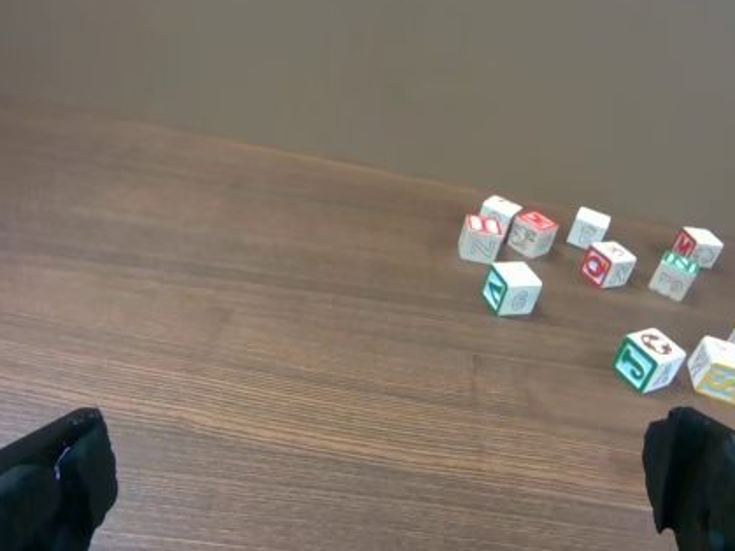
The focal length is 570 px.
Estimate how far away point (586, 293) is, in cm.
47.3
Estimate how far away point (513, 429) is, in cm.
32.7
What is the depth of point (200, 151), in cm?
56.0
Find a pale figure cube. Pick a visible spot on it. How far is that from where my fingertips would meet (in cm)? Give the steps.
Where the fingertips would meet: pixel (385, 437), depth ~ 9.5 cm
Pale figure cube: pixel (721, 369), depth ~ 38.4 cm
Forward = object depth - fingertip depth = 38.4 - 9.5 = 28.9 cm
Right of the fingertips ~ 22.6 cm
Down from the fingertips ~ 5.7 cm
Straight-line distance = sqrt(forward**2 + right**2 + down**2) = sqrt(28.9**2 + 22.6**2 + 5.7**2) = 37.1 cm
